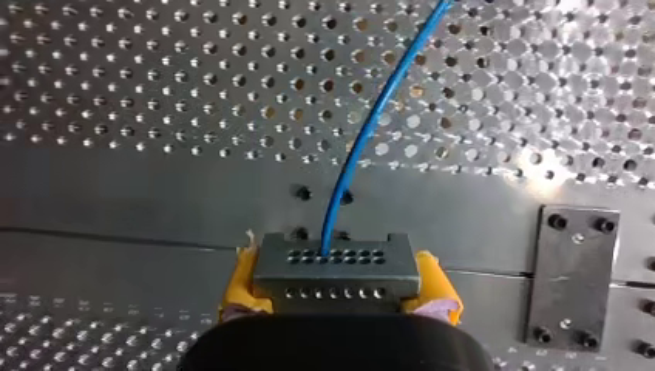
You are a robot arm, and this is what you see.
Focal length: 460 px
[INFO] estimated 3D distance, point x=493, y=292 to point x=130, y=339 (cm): 27.2
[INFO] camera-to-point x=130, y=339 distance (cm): 35.9
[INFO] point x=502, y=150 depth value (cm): 31.0
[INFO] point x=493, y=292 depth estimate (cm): 32.5
